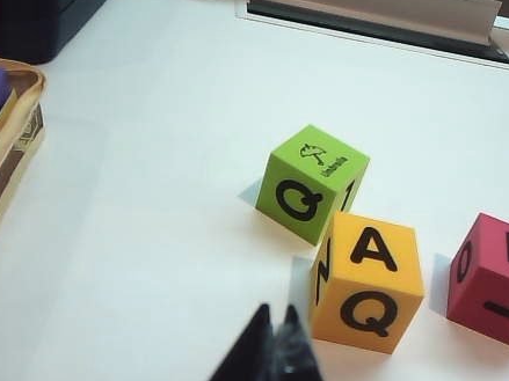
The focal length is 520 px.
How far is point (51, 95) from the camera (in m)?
0.41
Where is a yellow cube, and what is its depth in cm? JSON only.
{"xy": [365, 276], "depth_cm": 27.4}
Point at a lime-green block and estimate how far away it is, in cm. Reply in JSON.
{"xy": [313, 174], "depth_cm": 33.3}
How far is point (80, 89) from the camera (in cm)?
42.4
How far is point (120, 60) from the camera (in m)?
0.47
